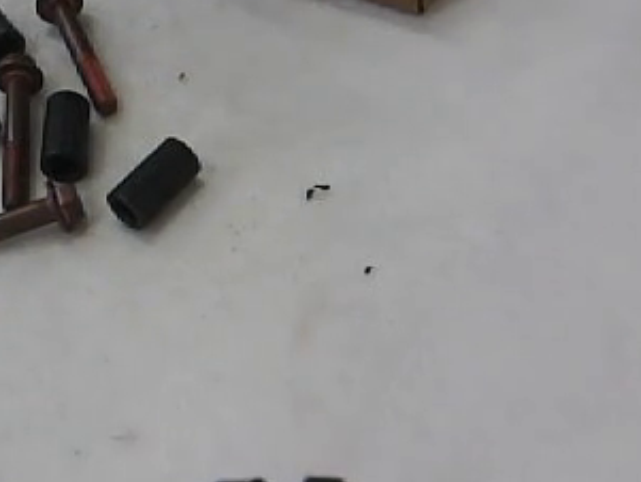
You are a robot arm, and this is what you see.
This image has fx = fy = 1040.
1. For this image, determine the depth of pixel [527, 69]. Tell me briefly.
The depth of pixel [527, 69] is 41.1 centimetres.
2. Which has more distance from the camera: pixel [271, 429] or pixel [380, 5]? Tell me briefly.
Looking at pixel [380, 5] and pixel [271, 429], the one further back is pixel [380, 5].
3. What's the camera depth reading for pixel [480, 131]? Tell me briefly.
The distance from the camera to pixel [480, 131] is 39.3 centimetres.
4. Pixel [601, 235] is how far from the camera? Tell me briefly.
Pixel [601, 235] sits 36.0 centimetres from the camera.
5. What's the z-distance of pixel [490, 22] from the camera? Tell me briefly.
Looking through the camera, pixel [490, 22] is about 42.9 centimetres away.
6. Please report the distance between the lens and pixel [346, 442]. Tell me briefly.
The distance from the camera to pixel [346, 442] is 31.7 centimetres.
